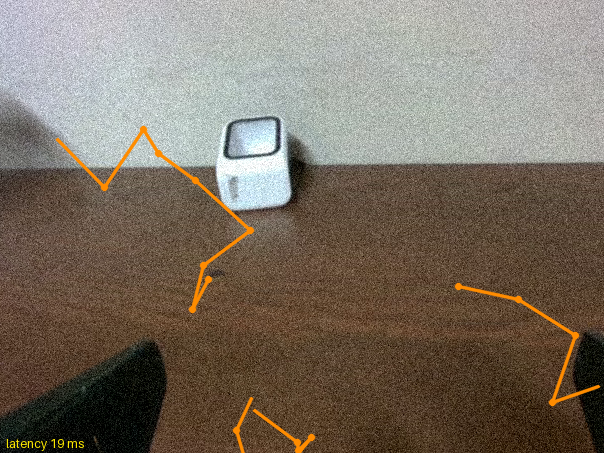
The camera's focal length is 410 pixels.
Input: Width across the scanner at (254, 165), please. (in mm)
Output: ~95mm
